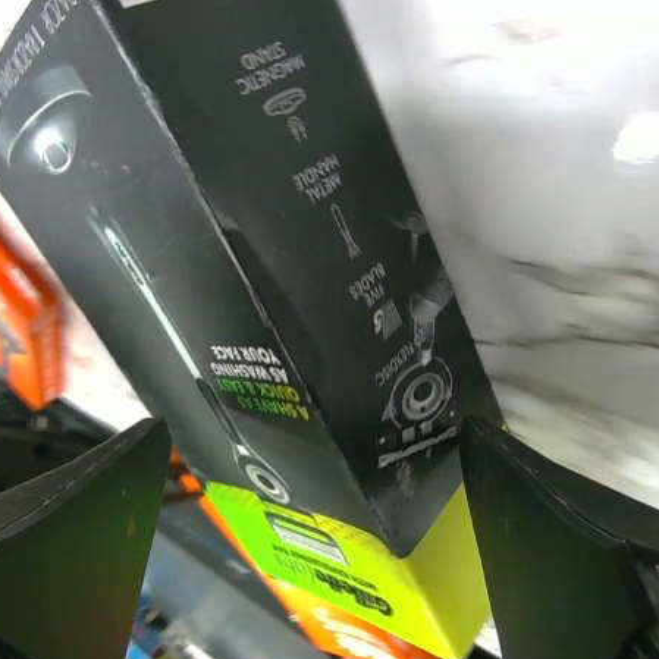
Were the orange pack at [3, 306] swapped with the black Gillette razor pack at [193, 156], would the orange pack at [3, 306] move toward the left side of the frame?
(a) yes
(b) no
b
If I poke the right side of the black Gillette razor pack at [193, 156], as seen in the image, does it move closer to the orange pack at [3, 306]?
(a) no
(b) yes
b
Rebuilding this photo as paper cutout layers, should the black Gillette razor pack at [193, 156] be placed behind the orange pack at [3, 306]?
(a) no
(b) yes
a
